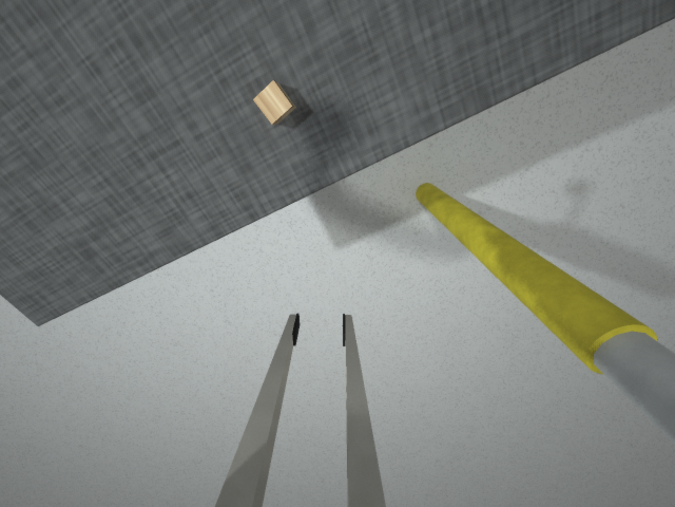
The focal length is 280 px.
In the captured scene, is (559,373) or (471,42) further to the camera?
(559,373)

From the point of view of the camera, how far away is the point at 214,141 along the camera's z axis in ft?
0.93

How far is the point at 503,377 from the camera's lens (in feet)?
5.62

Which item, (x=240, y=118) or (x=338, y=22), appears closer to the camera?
(x=338, y=22)

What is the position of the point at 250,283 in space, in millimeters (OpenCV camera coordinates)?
(-450, 156, 1429)

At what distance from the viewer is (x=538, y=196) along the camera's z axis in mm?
1230

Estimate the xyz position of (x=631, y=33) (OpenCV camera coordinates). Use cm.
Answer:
(25.8, -19.3, 24.3)

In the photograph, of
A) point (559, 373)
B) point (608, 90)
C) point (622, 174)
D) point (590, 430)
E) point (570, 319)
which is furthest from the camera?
point (590, 430)

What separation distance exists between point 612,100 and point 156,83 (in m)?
1.54

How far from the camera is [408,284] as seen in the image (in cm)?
142.7

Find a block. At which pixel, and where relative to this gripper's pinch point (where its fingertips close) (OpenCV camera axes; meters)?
(274,102), offset (-0.046, -0.173, 0.079)

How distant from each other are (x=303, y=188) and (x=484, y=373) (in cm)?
186.6

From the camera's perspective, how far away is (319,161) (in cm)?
29.0

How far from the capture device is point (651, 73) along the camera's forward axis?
103.0 centimetres

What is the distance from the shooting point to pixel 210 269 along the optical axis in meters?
1.40

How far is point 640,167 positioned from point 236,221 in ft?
5.50

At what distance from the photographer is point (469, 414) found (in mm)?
1862

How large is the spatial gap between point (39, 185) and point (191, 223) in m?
0.16
